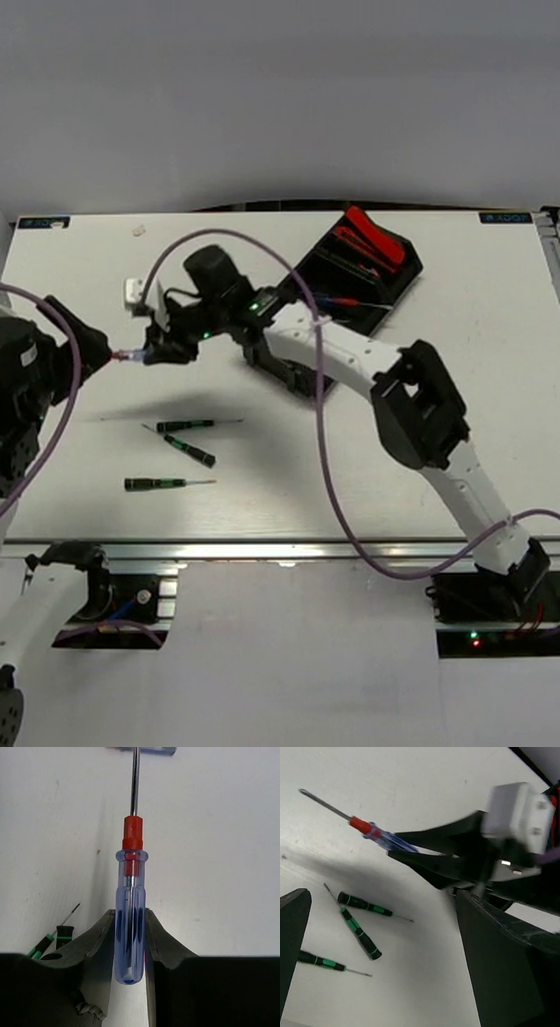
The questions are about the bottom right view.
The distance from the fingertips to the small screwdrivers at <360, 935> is 291 millimeters.
